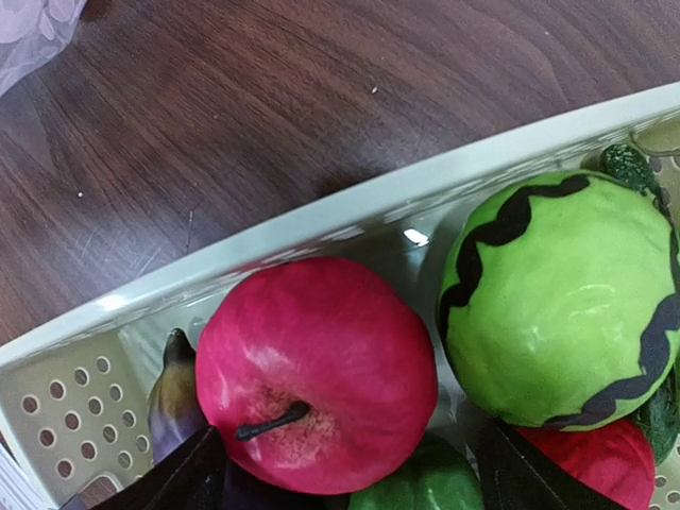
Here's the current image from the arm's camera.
I'm trying to figure out if point x=575, y=313 or point x=239, y=418 is closer to the camera. Which? Answer: point x=575, y=313
I'm trying to figure out if point x=557, y=250 or point x=394, y=245 is closer to the camera. Which? Answer: point x=557, y=250
I'm trying to figure out if point x=359, y=466 or point x=509, y=35 is closer to the camera. Which? Answer: point x=359, y=466
distance point x=509, y=35 and point x=400, y=30
Answer in centimetres. Just the number. Answer: 5.1
distance point x=575, y=313 and point x=557, y=250
Answer in centimetres. Just the number. Answer: 1.4
Give the depth of point x=400, y=30 relative to the camera. Answer in centimetres. Just the number. Answer: 13.7
How far is point x=239, y=418 located from point x=394, y=245? Answer in centimetres. Just the number. Answer: 8.8
